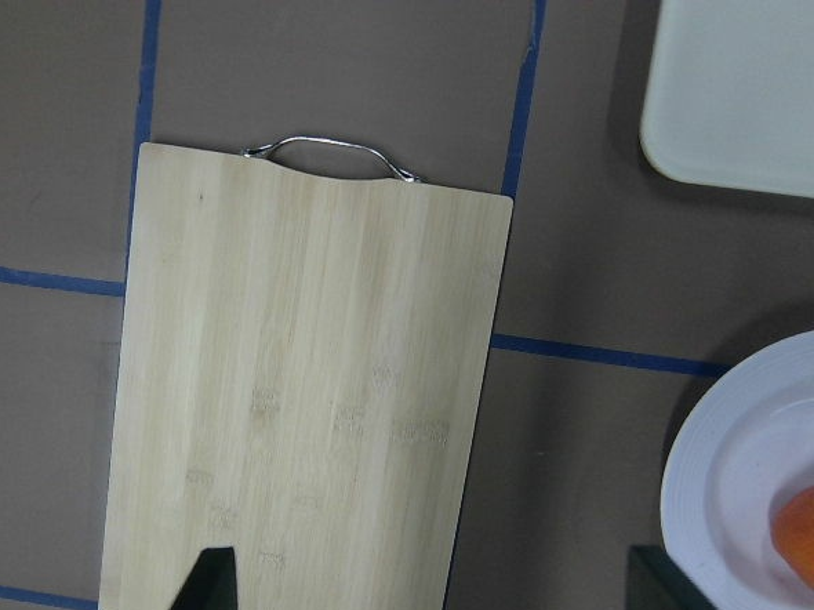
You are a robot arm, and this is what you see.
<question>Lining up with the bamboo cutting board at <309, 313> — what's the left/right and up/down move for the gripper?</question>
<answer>5.6 cm to the left, then 4.3 cm up.</answer>
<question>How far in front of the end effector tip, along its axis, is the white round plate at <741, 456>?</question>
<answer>25.7 cm.</answer>
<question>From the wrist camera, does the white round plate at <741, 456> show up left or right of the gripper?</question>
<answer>Right.</answer>
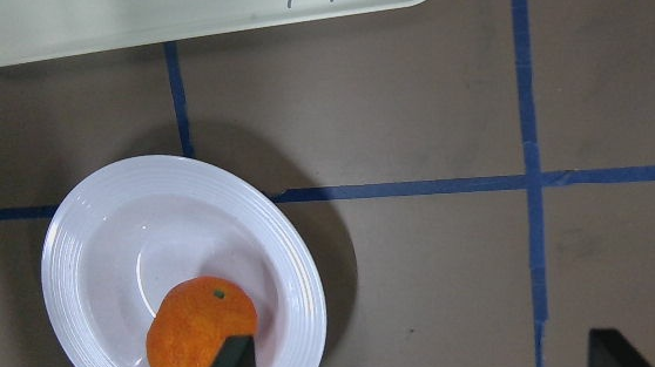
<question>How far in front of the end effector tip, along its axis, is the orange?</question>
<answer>20.3 cm.</answer>
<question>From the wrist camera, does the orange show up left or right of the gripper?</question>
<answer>Left.</answer>
